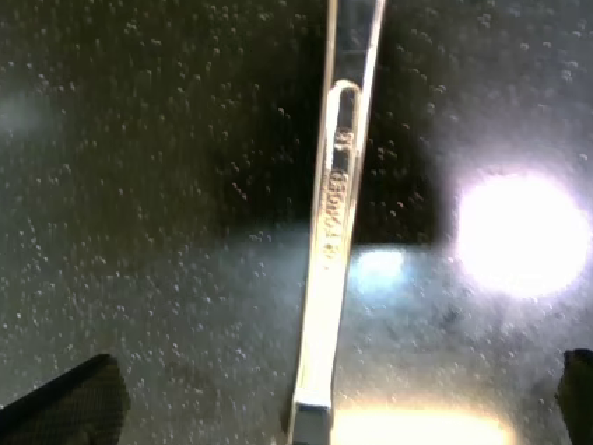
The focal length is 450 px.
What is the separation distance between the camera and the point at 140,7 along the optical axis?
0.394 ft

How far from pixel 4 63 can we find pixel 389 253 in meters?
0.120

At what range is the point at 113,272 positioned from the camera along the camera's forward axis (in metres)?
0.147

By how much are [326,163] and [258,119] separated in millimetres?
23

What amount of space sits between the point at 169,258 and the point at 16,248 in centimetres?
4.8

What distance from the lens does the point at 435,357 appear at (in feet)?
0.480

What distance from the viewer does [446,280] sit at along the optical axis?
0.137 metres

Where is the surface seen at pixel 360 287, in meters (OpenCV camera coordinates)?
(0.020, 0.020, 0.140)

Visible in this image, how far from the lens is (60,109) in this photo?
0.131 metres

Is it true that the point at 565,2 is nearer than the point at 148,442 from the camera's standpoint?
Yes

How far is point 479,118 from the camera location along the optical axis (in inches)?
4.74

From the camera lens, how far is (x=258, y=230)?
0.137m

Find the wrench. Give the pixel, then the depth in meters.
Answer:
[339, 200], 0.129 meters

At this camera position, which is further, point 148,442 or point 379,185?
point 148,442

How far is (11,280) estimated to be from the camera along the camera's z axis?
0.151 meters

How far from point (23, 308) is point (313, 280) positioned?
0.316ft

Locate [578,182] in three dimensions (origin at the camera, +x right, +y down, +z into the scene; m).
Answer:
(0.081, -0.011, 0.123)

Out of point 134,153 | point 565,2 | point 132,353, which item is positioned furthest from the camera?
point 132,353
